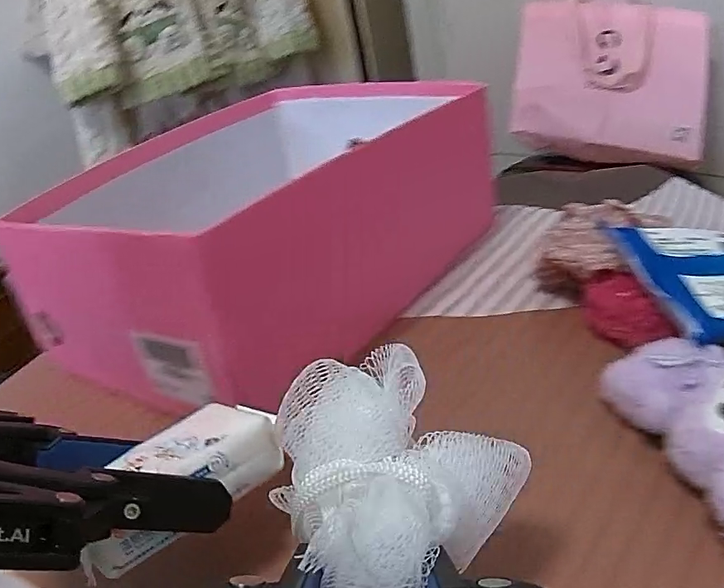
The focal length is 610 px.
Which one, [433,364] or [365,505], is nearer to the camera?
[365,505]

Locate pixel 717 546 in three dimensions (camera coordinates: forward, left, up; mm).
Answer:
(190, -135, -88)

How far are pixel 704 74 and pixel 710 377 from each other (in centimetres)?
78.5

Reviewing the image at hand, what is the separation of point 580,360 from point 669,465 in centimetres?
8.4

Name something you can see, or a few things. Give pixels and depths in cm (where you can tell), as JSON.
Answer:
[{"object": "floral cloth", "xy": [577, 241], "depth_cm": 34.1}, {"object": "blue wipes pack", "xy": [710, 286], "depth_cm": 28.2}, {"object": "white mesh bath pouf", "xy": [387, 481]}, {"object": "pink paper bag", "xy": [610, 84], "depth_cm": 88.9}, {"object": "pink box", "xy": [258, 241], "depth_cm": 25.7}]

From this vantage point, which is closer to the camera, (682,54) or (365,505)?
(365,505)

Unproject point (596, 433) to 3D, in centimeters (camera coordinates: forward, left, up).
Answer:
(25.6, -10.4, -5.9)

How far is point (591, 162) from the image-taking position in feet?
3.216

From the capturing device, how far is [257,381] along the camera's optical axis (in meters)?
0.271

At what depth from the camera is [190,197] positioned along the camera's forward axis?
475mm

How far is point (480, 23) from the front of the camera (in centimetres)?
106.6

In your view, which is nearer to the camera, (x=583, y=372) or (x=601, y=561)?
(x=601, y=561)

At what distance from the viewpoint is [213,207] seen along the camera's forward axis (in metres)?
0.498

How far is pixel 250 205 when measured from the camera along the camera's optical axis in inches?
9.84

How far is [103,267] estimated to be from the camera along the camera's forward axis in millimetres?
272

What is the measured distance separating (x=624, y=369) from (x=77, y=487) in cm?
21.8

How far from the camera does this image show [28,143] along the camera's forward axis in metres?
1.505

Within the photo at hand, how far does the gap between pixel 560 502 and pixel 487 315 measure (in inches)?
5.86
